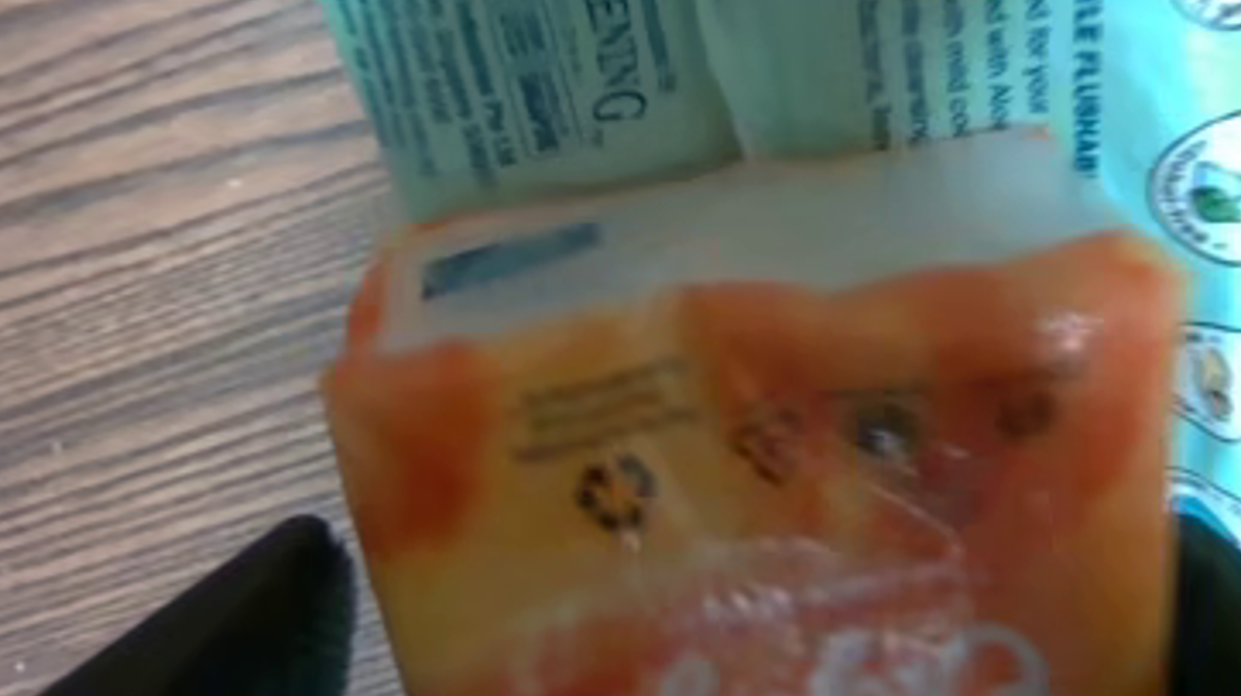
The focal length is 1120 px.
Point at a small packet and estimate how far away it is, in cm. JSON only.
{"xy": [755, 440], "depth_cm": 6.9}
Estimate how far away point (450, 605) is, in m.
0.071
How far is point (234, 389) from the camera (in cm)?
20.2
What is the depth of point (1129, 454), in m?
0.069
